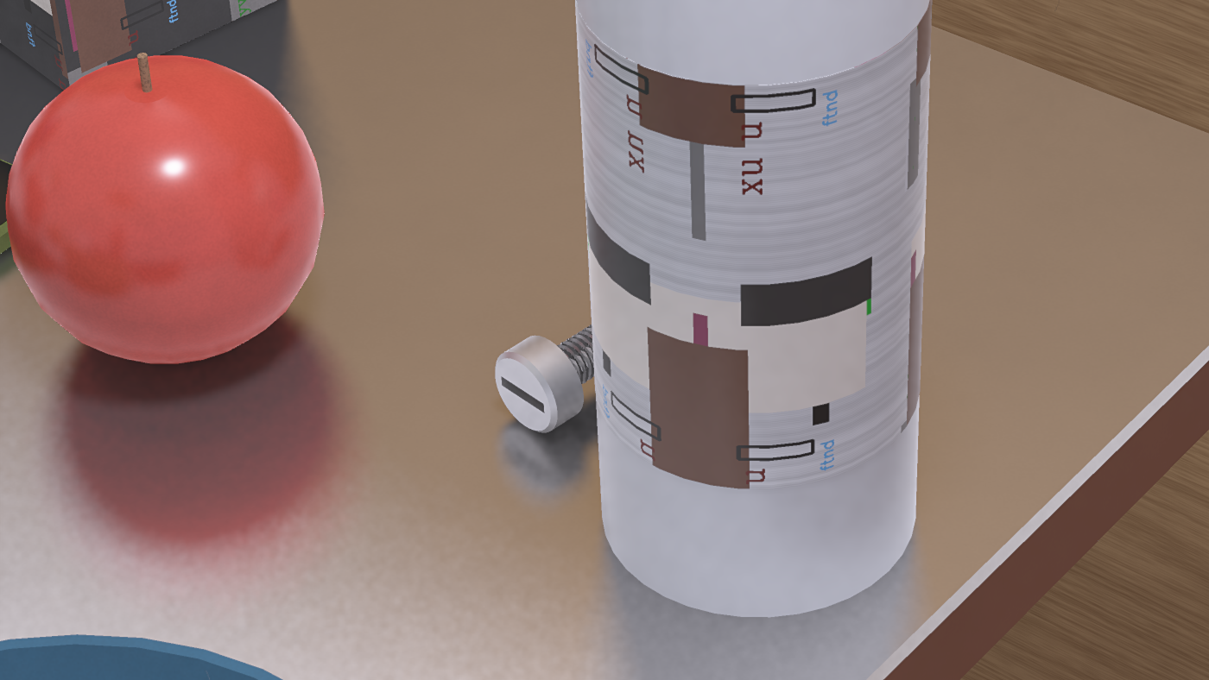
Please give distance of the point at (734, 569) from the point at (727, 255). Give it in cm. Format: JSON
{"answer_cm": 9}

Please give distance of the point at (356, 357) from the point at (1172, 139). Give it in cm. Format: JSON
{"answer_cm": 24}

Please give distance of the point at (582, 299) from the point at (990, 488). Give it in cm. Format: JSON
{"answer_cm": 13}

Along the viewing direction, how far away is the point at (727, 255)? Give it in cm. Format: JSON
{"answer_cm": 68}

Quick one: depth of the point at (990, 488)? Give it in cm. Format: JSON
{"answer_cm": 78}

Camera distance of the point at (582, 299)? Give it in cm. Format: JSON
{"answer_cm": 85}

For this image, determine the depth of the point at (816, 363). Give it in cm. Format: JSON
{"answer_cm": 70}

